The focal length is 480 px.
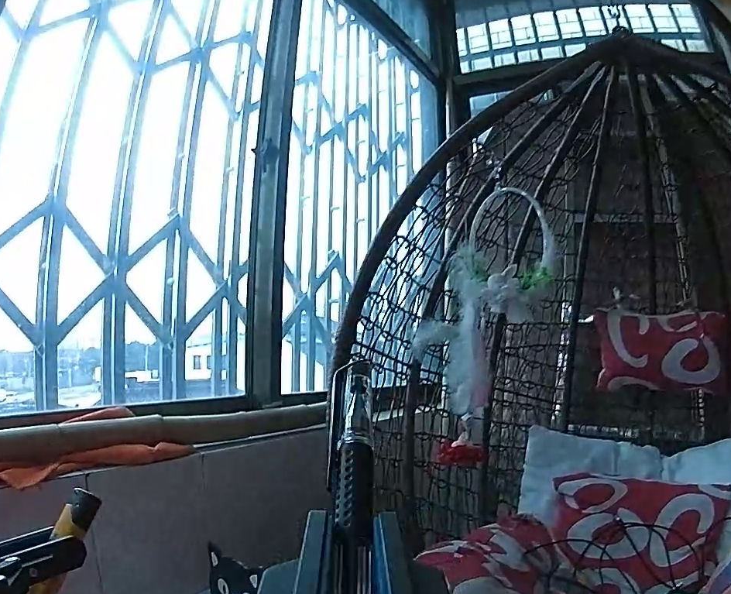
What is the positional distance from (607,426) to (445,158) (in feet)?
2.34

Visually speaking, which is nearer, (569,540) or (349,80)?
(569,540)

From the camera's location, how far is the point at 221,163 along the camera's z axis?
0.98 m

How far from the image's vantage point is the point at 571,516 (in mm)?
774

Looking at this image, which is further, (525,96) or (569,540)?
(569,540)

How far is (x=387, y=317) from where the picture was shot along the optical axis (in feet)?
2.64

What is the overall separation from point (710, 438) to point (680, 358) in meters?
0.22

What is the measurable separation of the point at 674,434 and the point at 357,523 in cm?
109.6

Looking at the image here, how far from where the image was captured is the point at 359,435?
5.36 inches

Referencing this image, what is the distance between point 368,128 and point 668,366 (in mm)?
1117

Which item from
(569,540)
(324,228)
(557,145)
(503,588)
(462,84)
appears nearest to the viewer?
(503,588)

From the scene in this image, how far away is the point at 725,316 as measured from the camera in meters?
0.81

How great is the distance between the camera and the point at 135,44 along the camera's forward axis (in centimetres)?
79.4

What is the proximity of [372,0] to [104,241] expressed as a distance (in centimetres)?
115.9

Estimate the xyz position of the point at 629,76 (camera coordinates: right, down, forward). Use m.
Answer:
(0.435, -0.398, 0.657)

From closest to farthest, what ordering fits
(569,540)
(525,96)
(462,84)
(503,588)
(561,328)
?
(503,588), (525,96), (569,540), (561,328), (462,84)

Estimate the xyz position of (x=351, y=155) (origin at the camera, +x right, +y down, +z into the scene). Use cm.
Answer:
(-3.9, -43.6, 141.5)

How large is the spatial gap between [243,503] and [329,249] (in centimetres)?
77.8

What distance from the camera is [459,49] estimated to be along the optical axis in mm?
1915

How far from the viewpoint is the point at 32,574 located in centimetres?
16.3

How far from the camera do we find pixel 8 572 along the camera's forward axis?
14.8 cm

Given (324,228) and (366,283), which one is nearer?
(366,283)

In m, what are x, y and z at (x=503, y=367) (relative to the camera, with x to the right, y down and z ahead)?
(0.304, 0.147, 1.008)
